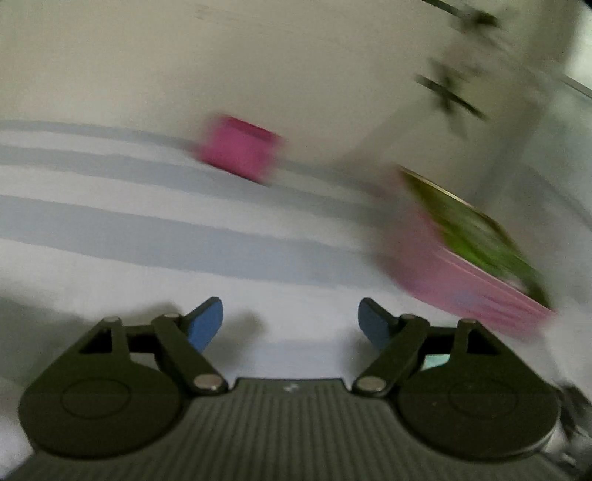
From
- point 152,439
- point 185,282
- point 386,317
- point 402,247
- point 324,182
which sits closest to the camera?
point 152,439

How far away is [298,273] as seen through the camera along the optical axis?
24.9cm

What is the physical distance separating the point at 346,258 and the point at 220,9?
0.38 m

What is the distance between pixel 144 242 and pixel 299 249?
0.486 ft

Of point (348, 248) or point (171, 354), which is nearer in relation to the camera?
point (171, 354)

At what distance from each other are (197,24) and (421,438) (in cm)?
45.7

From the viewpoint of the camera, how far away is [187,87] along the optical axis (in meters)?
0.35

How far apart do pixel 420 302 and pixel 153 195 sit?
0.31 m

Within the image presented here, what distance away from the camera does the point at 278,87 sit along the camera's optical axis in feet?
1.27

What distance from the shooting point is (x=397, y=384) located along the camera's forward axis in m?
0.06

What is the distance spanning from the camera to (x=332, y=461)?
1.52 inches

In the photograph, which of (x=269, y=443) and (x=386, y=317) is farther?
(x=386, y=317)

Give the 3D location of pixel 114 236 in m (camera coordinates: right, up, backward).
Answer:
(-0.147, 0.004, -0.199)

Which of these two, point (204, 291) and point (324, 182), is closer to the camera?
point (204, 291)

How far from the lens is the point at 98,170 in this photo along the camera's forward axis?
0.833 feet

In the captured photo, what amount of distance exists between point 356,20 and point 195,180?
355mm

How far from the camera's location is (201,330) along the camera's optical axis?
0.10 metres

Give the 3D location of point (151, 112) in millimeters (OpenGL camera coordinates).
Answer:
(-216, 201, -359)

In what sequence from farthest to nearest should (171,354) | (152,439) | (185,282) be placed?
(185,282) > (171,354) > (152,439)

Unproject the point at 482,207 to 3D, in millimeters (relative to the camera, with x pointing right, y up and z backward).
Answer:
(515, 90, -599)

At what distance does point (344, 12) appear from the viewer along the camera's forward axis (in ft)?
1.03

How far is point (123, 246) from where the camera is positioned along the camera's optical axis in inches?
7.70

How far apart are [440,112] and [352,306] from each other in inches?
18.88
